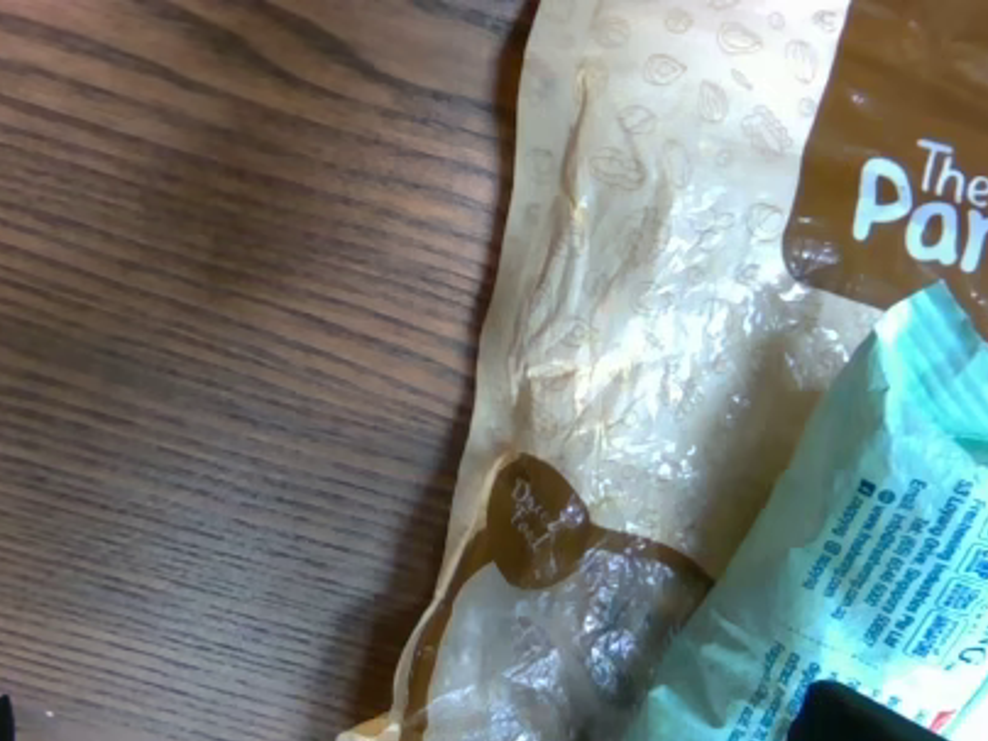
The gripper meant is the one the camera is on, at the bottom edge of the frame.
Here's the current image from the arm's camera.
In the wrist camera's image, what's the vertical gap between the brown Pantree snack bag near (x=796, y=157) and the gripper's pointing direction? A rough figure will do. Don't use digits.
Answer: six centimetres up
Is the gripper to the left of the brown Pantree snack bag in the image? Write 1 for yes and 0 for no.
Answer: 1
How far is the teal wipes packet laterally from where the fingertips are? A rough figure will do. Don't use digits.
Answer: seven centimetres right
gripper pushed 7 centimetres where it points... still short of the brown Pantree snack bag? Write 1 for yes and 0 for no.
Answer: 0
